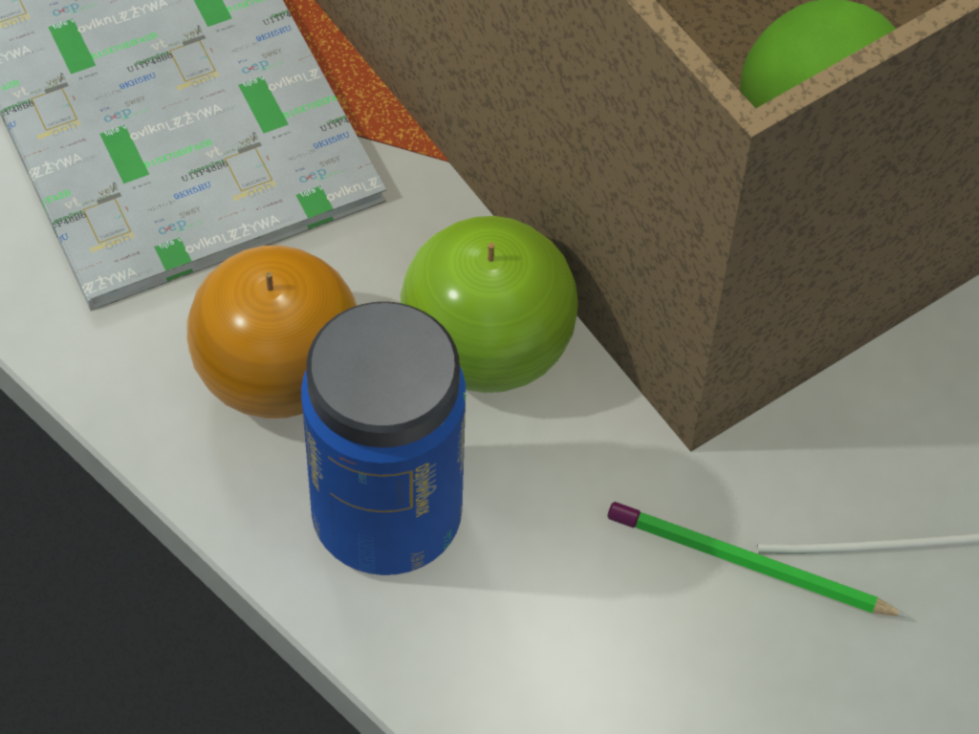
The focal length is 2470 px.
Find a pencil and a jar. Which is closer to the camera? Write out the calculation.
Pencil: pixel (750, 560), depth ≈ 99.2 cm
Jar: pixel (384, 437), depth ≈ 89.5 cm
Compare the depths: 89.5 < 99.2
Closer to the camera: jar
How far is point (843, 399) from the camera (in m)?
1.041
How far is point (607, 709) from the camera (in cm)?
96.5
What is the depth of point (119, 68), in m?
1.110
